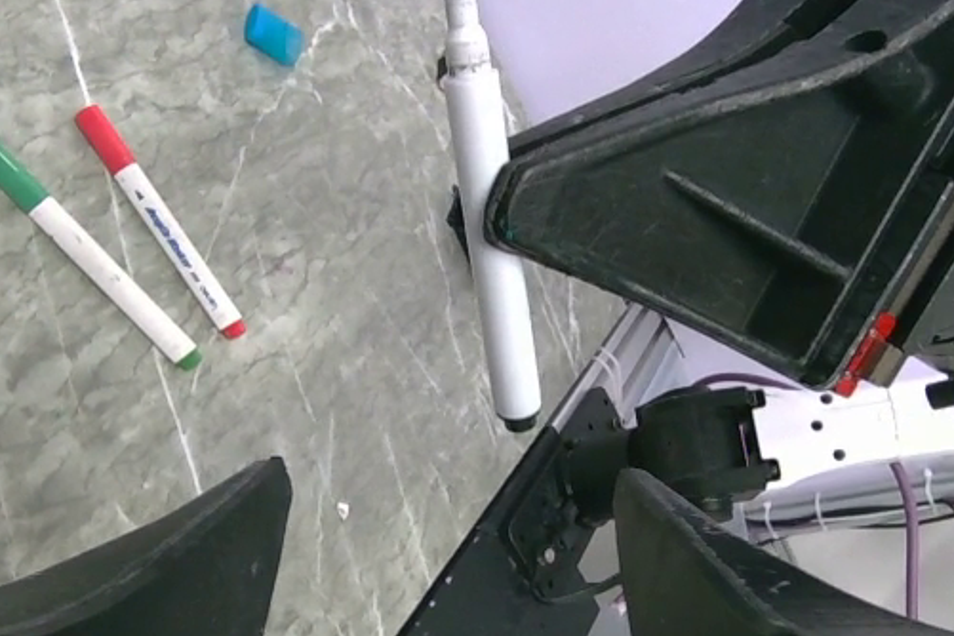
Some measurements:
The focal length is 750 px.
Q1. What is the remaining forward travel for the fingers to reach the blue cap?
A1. 36.1 cm.

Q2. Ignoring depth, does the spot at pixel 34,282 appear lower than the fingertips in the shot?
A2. No.

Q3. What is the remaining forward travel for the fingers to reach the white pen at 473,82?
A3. 3.1 cm.

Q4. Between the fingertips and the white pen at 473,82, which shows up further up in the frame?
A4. The white pen at 473,82.

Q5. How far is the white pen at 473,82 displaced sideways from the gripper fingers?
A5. Right 0.4 cm.

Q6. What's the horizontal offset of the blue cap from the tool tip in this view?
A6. Left 12.4 cm.

